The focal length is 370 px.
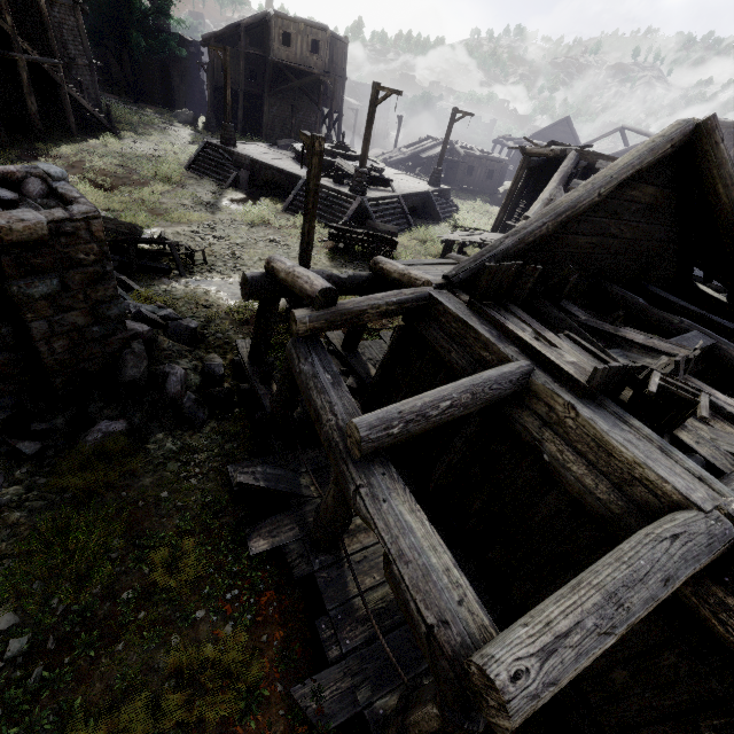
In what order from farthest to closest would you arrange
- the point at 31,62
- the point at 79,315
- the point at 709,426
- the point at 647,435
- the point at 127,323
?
the point at 31,62
the point at 127,323
the point at 79,315
the point at 709,426
the point at 647,435

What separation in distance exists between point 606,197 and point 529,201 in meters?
18.3

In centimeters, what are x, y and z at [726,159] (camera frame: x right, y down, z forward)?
(635, -365, 648)

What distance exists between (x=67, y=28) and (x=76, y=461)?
31.9 m

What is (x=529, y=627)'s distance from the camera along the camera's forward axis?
254cm

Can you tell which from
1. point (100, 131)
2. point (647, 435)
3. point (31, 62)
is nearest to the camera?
point (647, 435)

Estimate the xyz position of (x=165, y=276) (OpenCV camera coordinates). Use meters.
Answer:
(-6.32, -2.82, 11.52)

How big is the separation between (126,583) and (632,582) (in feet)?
17.5

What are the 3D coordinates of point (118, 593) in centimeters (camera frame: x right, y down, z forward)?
(-297, 271, 438)

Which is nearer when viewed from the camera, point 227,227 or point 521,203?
point 227,227

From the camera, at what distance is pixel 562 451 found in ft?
13.7

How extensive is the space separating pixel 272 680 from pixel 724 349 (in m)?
8.75

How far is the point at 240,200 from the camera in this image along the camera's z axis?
1958 centimetres

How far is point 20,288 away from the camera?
4984mm

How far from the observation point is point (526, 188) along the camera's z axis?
22625 millimetres

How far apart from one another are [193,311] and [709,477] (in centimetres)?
1093

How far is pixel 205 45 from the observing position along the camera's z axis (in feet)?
112

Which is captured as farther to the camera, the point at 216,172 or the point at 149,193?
the point at 216,172

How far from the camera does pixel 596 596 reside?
264 centimetres

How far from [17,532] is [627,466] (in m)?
7.22

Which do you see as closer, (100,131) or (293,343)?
(293,343)

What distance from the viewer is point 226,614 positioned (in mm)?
4531

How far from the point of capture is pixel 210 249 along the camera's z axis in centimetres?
1383
